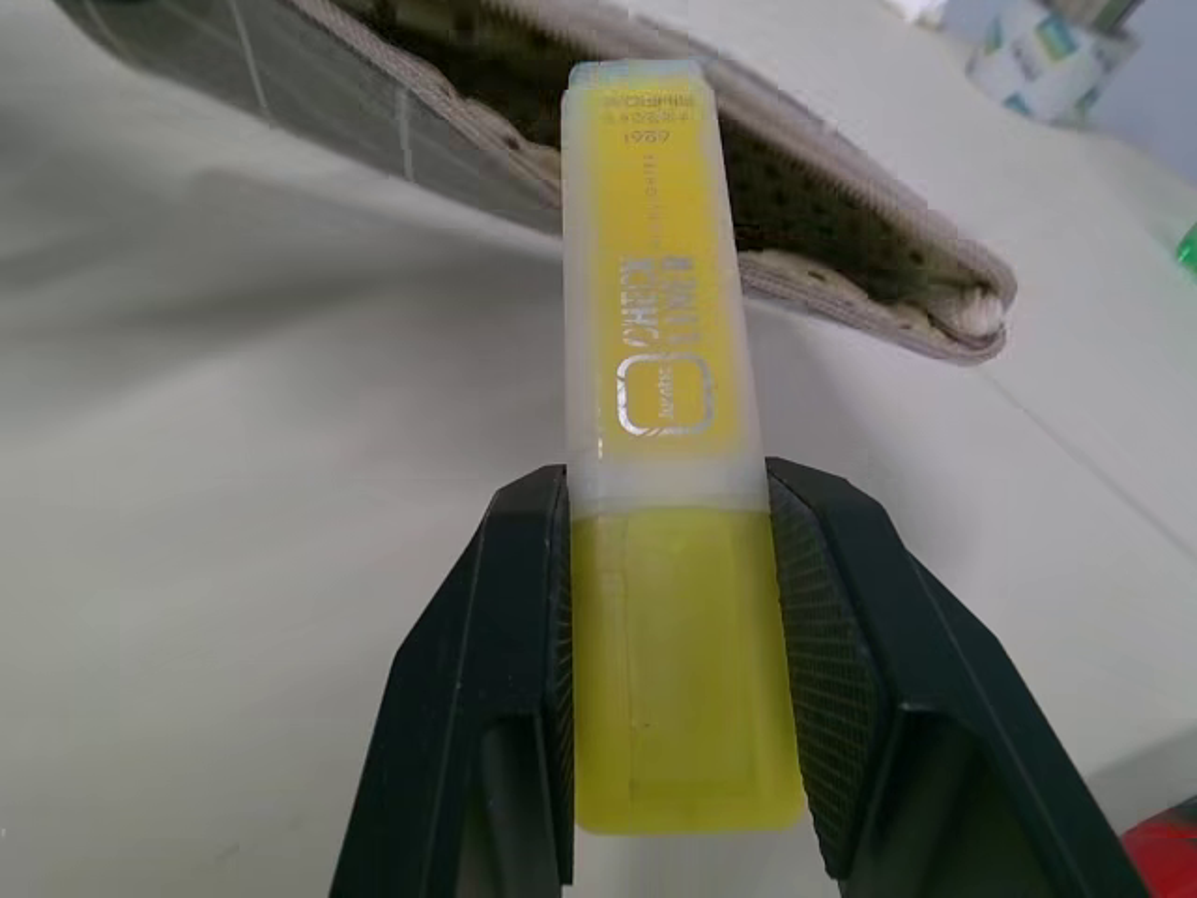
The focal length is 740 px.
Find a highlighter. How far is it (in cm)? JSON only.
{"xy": [683, 719], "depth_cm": 7.8}
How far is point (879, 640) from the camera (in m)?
0.061
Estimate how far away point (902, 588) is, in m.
0.065
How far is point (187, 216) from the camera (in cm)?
21.1
